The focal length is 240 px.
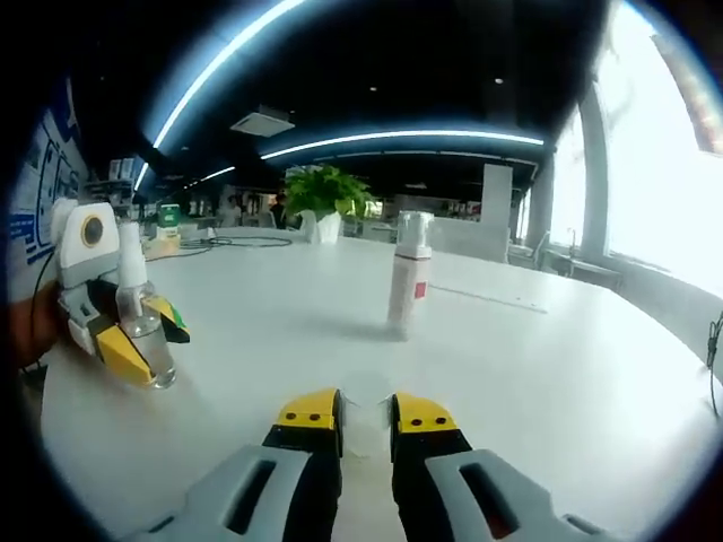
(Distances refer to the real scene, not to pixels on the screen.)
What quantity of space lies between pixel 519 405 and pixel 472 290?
0.323m

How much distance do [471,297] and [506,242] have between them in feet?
2.428

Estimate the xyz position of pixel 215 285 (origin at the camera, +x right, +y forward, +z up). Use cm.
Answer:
(-24.9, 32.3, -1.0)

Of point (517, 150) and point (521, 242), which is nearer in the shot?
point (517, 150)

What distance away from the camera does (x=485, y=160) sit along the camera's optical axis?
13.780ft

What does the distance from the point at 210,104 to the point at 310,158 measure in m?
2.690

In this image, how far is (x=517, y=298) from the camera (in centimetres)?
40.5

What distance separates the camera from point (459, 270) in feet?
2.070

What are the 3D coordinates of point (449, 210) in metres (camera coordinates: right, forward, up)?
(1.706, 4.961, 1.503)

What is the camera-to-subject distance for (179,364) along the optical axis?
0.439 ft

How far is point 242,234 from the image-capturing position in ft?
3.703

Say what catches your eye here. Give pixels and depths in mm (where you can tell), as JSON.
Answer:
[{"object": "potted plant", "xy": [320, 197], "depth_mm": 805}, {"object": "clear cover", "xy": [363, 409]}]

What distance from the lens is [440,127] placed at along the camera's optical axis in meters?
3.115

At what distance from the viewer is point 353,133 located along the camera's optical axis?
3666 millimetres

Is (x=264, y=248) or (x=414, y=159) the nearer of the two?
(x=264, y=248)

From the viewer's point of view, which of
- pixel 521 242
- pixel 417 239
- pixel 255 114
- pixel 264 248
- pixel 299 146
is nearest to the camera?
pixel 417 239

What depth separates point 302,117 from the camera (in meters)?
3.131

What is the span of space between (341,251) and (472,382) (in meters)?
0.647
